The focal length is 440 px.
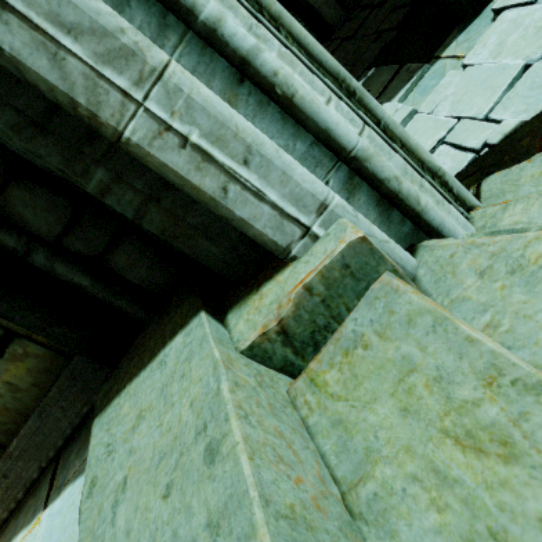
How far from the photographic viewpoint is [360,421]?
3.84 feet

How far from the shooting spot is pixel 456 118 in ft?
16.4

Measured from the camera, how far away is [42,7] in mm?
1114

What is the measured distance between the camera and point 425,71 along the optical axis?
6321 mm

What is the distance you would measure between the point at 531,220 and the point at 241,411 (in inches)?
62.9

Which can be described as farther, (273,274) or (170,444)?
(273,274)

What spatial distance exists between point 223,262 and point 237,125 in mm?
532

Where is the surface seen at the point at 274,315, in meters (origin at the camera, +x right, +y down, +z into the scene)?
(0.01, 0.15, 1.51)

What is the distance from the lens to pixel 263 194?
1440mm

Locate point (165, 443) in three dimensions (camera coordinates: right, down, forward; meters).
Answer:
(-0.32, 0.52, 1.33)

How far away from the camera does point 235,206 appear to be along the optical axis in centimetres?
144

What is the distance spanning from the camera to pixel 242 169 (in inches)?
54.8

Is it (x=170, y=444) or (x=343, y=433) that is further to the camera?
(x=170, y=444)

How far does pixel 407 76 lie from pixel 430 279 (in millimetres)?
5903

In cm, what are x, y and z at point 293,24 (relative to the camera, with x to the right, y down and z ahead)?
(9, -99, 177)

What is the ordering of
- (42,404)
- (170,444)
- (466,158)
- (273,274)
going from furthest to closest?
(466,158) > (42,404) > (273,274) > (170,444)

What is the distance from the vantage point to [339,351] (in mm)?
1384

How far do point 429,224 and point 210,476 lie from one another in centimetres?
128

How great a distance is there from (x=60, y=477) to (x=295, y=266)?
211cm

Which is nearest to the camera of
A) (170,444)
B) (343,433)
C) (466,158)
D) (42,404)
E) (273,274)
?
(343,433)

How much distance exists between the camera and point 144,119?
1272mm

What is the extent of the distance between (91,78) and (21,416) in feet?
8.50

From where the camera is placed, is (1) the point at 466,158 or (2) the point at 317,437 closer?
(2) the point at 317,437
